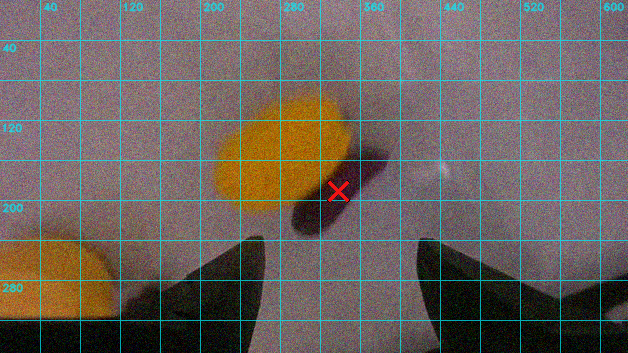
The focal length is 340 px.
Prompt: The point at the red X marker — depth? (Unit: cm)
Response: 16.4

